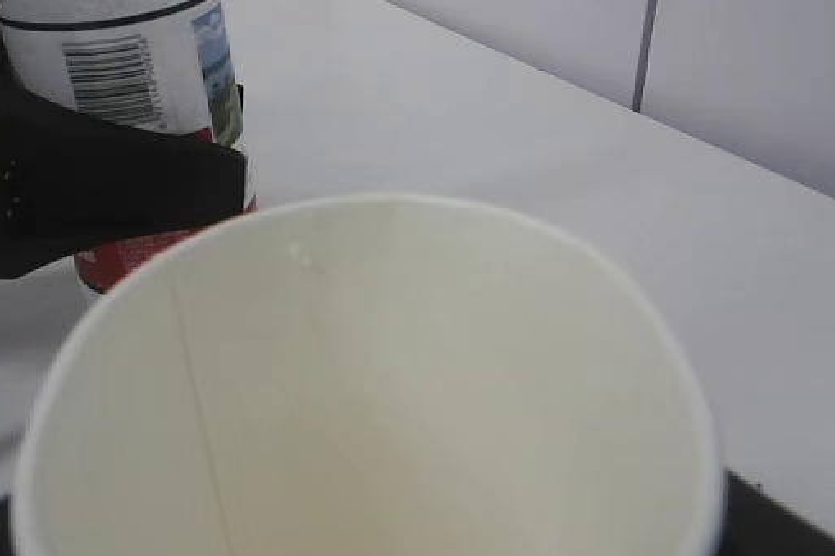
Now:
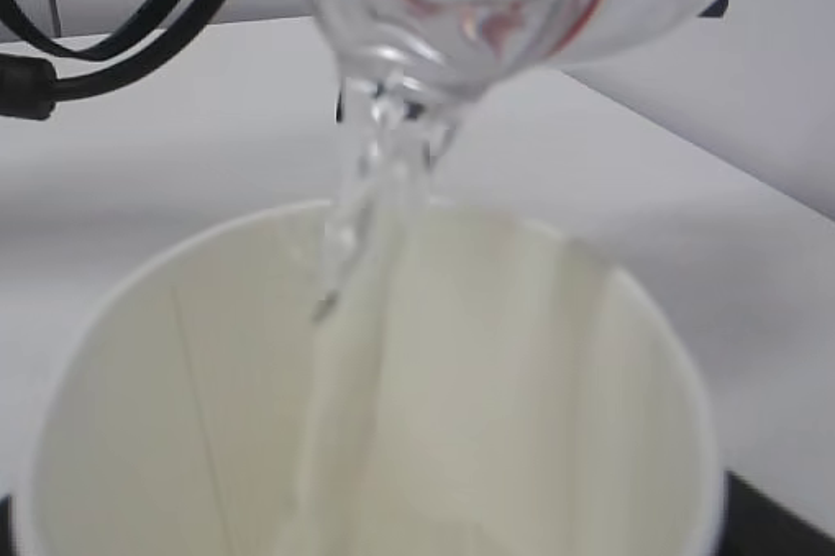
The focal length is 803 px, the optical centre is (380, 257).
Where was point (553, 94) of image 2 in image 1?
[404, 31]
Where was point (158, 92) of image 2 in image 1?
hidden
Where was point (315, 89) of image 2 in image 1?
hidden
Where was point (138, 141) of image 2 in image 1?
hidden
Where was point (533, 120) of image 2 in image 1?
[383, 54]
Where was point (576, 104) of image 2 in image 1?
[422, 37]
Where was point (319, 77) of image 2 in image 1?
hidden
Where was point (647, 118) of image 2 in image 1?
[479, 43]
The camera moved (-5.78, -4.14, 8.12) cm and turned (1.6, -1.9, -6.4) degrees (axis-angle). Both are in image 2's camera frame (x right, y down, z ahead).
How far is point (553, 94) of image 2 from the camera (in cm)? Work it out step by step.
Same point in image 1: (404, 31)
Lens distortion: small
With the camera's turn undone = (404, 31) rotated by (-1.6, 1.9, 6.4) degrees = (454, 60)
Parallax in x = 454 - 553 = -99 px
Pixels from centre = 454 - 380 = 74 px
Depth = (focal length × move right - pixels from centre × move ahead) / parallax = (803 × (-5.78) - 74 × 8.12) / (-99) = (-4641.34 - 600.88) / (-99) = -5242.22 / (-99) = 53.0 cm
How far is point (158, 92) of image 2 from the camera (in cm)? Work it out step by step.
Same point in image 1: hidden, so can't triangulate
Estimated depth ≈ 54.6 cm
